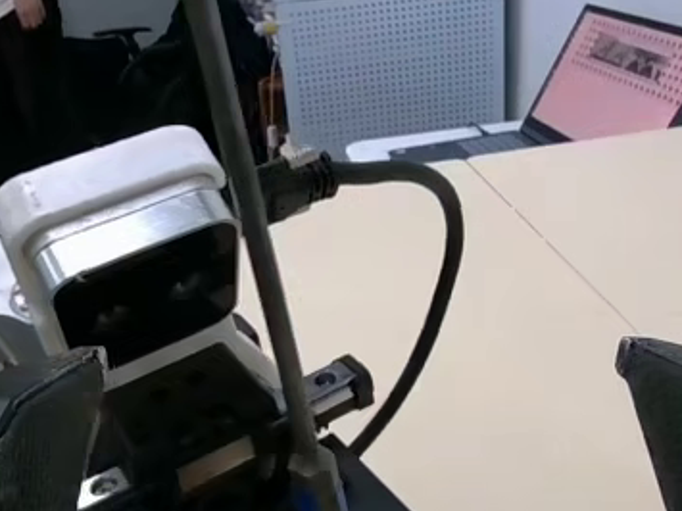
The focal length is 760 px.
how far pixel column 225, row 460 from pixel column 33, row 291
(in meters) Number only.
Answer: 0.056
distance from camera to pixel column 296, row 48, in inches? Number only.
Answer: 50.5
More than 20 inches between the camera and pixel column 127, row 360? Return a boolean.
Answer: false
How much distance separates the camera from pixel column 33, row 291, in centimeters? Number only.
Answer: 14.6
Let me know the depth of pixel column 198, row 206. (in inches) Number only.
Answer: 5.9
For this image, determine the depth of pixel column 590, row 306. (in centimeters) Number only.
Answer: 50.5
